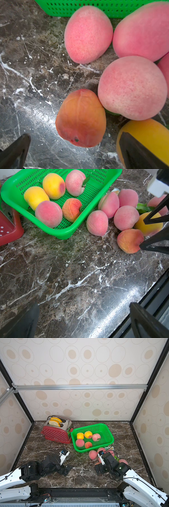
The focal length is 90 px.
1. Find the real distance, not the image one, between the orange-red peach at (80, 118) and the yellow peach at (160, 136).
8.9 cm
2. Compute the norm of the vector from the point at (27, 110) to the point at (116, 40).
20.6 cm
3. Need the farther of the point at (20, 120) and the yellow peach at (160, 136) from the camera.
the point at (20, 120)
